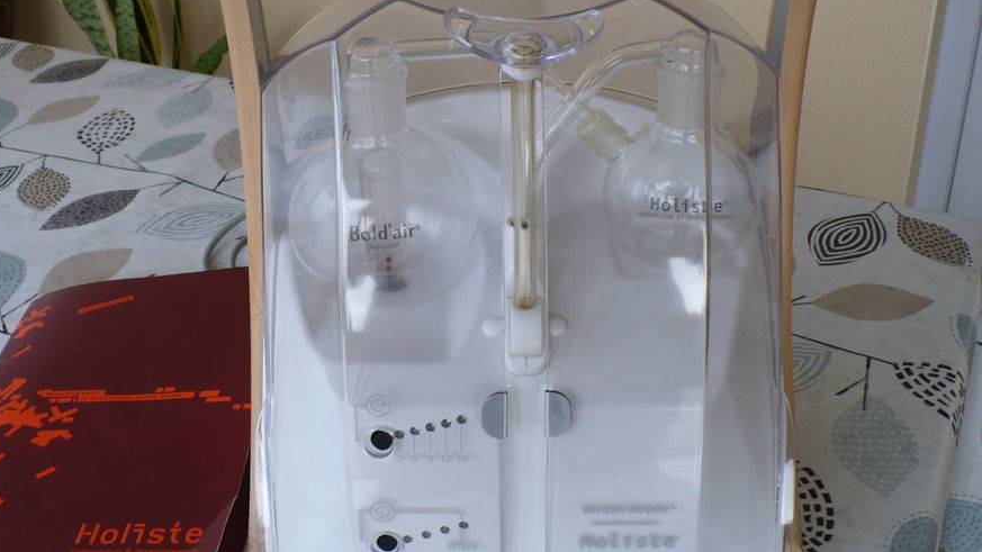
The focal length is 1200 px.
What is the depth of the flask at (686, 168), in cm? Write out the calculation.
Edges: (661, 52), (703, 264)
True size ~ 11.6 cm
Apparent size = sqrt((703 - 661)**2 + (264 - 52)**2) = 216 px
Distance = focal length * true size / apparent size = 1200 * 11.6 / 216 = 64.4 cm
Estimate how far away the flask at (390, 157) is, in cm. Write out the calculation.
Edges: (382, 39), (382, 292)
True size ~ 13.9 cm
Apparent size = 292 - 39 = 253 px
Distance = focal length * true size / apparent size = 1200 * 13.9 / 253 = 65.9 cm
